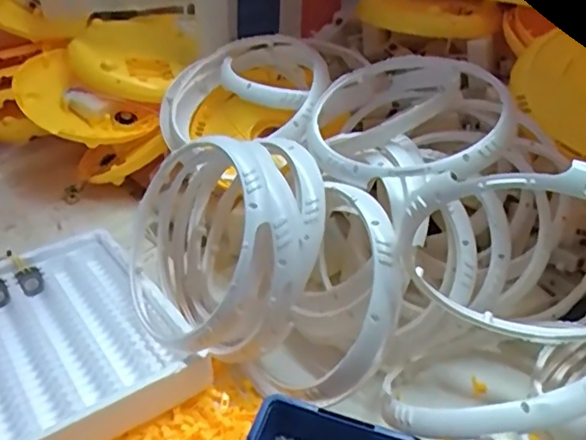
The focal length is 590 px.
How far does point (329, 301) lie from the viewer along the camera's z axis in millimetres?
514

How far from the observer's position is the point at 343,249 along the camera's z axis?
0.635m

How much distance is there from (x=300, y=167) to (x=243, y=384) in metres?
0.194

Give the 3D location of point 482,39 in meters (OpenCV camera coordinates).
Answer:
(0.220, -0.210, 0.688)

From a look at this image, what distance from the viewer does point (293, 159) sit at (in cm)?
50.7

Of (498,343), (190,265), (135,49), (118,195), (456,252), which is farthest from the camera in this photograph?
(135,49)

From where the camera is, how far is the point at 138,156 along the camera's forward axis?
750 millimetres

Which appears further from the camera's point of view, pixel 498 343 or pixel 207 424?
pixel 498 343

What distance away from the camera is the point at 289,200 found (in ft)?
1.534

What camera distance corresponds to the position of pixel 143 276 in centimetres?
56.2

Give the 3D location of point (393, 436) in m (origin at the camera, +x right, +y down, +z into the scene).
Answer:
(0.069, 0.150, 0.409)

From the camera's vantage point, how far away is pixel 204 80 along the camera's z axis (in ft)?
2.366

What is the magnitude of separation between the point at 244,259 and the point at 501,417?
0.202 metres

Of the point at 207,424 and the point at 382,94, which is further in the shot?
the point at 382,94

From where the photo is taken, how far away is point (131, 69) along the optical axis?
0.736 m

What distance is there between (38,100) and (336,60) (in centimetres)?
39.1

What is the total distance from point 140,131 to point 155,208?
198 mm

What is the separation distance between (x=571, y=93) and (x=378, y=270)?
1.095 ft

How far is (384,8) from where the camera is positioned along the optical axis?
74.8cm

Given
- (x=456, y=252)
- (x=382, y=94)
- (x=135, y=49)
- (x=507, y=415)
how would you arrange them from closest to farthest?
(x=507, y=415) → (x=456, y=252) → (x=382, y=94) → (x=135, y=49)

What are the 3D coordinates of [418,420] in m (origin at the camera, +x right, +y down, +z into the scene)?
(0.085, 0.137, 0.404)

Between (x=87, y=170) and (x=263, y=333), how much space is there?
454 mm
